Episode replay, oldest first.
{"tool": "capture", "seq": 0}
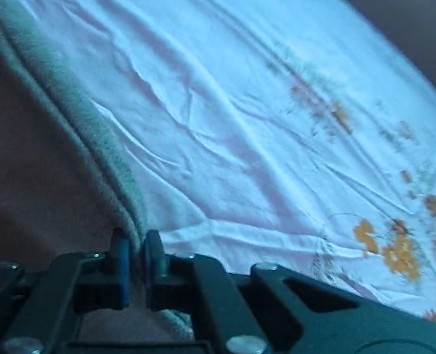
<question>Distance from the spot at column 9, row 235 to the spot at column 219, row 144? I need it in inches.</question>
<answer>Approximately 8.4 inches.</answer>
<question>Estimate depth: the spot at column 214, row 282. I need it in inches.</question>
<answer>Approximately 3.4 inches.</answer>
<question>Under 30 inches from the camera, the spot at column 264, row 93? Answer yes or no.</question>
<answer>Yes.</answer>
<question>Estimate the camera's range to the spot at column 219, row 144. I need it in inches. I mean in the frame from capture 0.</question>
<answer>Approximately 13.5 inches.</answer>
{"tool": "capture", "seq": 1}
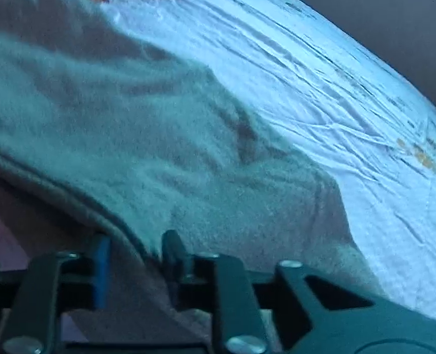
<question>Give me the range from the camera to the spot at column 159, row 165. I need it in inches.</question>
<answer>Approximately 9.0 inches.</answer>
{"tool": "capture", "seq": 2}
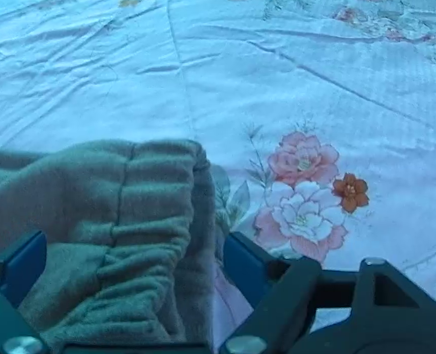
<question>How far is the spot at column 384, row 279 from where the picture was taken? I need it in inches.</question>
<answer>Approximately 3.4 inches.</answer>
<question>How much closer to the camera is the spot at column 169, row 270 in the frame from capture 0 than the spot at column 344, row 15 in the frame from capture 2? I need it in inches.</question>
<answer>14.3 inches.</answer>
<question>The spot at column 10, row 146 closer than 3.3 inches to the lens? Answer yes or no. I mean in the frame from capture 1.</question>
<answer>No.</answer>
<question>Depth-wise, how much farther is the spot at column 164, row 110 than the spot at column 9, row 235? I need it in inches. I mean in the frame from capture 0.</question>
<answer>Approximately 6.4 inches.</answer>
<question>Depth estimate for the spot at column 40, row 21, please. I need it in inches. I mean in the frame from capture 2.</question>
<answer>Approximately 22.0 inches.</answer>
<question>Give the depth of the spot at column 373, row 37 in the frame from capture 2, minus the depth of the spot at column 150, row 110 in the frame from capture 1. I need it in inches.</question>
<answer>6.0 inches.</answer>
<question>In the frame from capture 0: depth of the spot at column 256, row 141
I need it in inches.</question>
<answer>Approximately 14.6 inches.</answer>
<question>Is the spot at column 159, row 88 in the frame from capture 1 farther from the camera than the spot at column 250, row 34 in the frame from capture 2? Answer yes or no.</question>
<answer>No.</answer>
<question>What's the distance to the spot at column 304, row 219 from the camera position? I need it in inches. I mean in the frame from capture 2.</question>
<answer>Approximately 10.6 inches.</answer>
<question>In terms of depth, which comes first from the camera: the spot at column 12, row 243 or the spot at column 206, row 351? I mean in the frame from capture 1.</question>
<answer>The spot at column 206, row 351.</answer>
